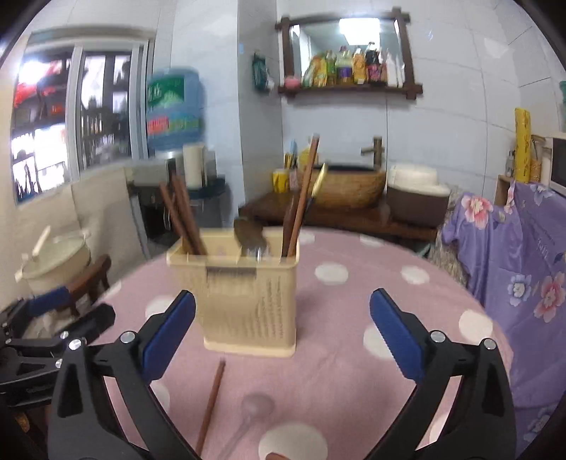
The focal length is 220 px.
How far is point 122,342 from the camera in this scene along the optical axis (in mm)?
57

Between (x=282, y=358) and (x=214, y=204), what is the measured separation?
2.905 ft

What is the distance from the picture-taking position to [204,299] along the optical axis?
0.751ft

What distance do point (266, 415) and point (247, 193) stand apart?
35.85 inches

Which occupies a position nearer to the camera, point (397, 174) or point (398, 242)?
point (397, 174)

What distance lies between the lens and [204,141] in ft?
3.162

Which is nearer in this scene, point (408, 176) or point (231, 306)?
point (231, 306)

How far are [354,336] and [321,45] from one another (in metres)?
1.344

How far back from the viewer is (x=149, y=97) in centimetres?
69.5

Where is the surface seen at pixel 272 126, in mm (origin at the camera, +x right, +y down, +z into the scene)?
(-49, -561, 1092)

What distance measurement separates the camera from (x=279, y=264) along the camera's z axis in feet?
0.650

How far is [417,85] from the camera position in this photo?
0.732 metres

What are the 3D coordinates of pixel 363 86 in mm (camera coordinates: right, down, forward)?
(392, -687, 832)

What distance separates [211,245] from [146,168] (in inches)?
30.34

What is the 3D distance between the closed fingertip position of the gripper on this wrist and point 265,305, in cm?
10.6

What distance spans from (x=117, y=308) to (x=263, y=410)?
346 mm

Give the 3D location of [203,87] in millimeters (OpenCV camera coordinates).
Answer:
(-386, -693, 853)

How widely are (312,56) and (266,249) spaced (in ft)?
4.001

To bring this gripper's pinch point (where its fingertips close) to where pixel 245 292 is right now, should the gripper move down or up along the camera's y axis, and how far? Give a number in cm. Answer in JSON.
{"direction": "down", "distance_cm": 2.9}

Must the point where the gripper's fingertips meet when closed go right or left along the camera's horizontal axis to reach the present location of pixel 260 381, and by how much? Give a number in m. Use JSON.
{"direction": "left", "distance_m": 0.028}

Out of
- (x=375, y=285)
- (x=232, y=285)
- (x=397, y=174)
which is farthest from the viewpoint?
(x=397, y=174)

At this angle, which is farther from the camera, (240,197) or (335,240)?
(240,197)

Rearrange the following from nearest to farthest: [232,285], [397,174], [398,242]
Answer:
[232,285] < [397,174] < [398,242]

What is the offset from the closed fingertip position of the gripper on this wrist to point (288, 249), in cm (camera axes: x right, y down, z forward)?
(0.6, -1.3, 12.1)

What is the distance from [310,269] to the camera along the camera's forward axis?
464 millimetres

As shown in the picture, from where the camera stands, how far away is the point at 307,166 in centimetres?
23.0

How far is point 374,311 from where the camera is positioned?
0.100 meters
